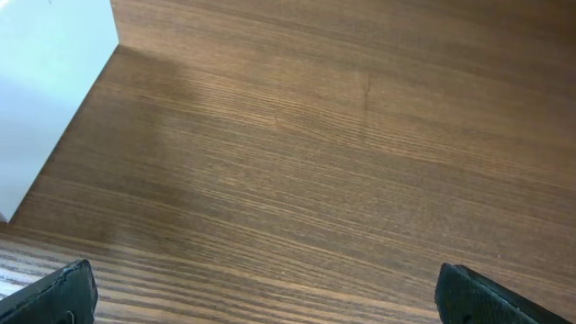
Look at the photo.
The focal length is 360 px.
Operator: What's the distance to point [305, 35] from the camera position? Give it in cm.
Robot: 37.9
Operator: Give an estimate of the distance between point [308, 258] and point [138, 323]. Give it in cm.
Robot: 10.4
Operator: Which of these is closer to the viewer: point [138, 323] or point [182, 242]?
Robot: point [138, 323]
